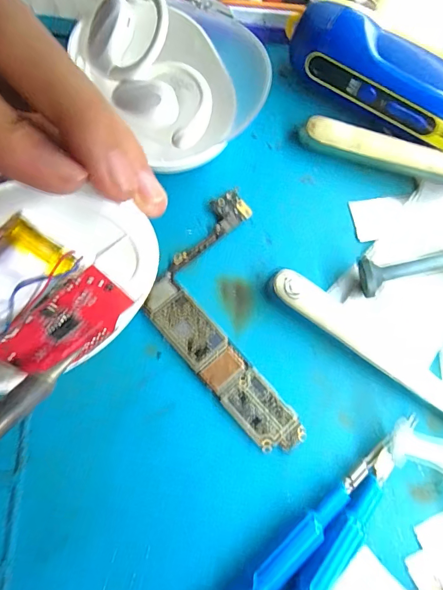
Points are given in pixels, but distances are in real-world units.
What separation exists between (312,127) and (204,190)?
59 millimetres

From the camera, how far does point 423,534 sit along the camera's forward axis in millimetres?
139

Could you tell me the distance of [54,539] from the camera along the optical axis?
0.459ft

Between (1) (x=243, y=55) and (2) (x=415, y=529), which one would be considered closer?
(2) (x=415, y=529)

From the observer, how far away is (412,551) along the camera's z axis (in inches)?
5.41

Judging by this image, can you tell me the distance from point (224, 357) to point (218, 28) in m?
0.15

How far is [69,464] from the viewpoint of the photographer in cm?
14.6

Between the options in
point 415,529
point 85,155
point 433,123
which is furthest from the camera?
point 433,123

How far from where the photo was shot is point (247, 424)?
14.7 cm

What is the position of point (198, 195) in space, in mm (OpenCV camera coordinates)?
(-9, -45, 174)

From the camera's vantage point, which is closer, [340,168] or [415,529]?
[415,529]

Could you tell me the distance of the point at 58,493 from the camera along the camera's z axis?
0.14 m

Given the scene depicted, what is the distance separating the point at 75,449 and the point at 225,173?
13.2 centimetres

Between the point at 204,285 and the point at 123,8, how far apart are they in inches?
5.06

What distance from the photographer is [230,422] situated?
14.8 centimetres

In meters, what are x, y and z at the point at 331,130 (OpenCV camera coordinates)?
(0.052, -0.077, 0.173)

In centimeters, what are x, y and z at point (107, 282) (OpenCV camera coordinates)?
(-3.7, -0.4, 13.1)

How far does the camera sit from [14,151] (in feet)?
0.35

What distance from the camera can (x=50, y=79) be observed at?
11.1 cm

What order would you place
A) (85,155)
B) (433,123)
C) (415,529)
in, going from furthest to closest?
1. (433,123)
2. (415,529)
3. (85,155)

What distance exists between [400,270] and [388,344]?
32 millimetres

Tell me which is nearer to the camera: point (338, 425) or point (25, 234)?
point (25, 234)

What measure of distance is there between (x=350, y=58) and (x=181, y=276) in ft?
0.39
